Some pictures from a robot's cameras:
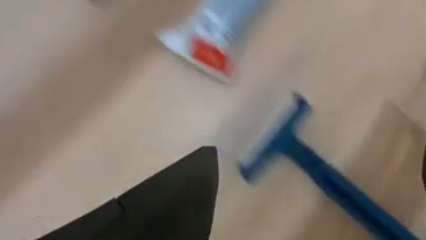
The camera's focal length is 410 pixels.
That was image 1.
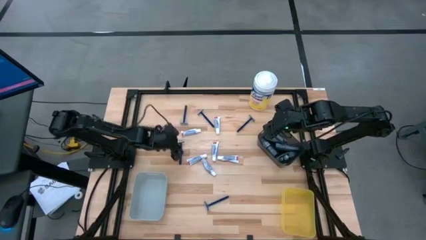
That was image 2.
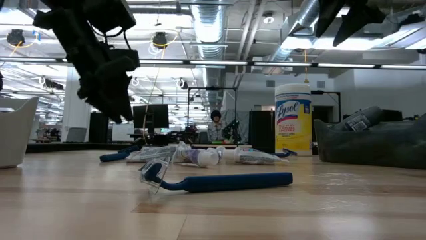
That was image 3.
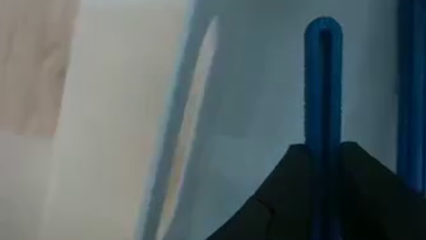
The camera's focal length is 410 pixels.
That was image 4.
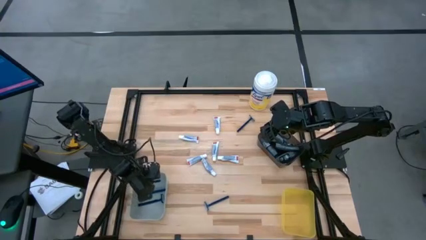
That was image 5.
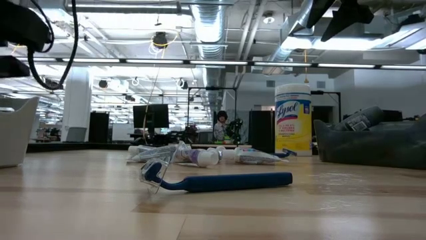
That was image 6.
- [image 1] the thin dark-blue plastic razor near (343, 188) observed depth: 17.1 cm
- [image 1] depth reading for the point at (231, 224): 17.6 cm
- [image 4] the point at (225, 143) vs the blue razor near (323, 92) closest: the blue razor near (323, 92)
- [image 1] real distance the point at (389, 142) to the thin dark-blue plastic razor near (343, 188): 2.9 cm
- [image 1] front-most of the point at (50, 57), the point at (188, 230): the point at (188, 230)
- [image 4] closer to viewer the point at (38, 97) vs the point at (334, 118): the point at (334, 118)
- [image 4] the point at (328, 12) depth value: 14.7 cm
